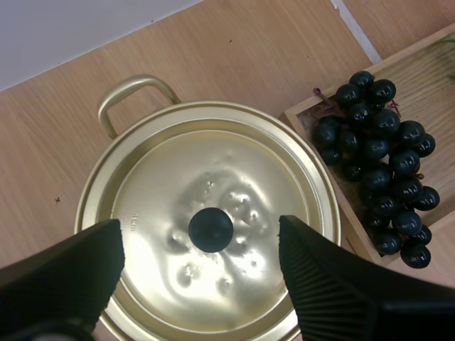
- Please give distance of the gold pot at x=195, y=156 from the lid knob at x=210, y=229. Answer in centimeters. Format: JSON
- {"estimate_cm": 5.6}
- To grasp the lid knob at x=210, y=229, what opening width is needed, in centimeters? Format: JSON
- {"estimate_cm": 2.4}
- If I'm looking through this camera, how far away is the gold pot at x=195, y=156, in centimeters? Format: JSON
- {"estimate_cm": 18.8}
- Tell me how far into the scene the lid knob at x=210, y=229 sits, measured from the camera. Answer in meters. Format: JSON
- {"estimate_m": 0.153}
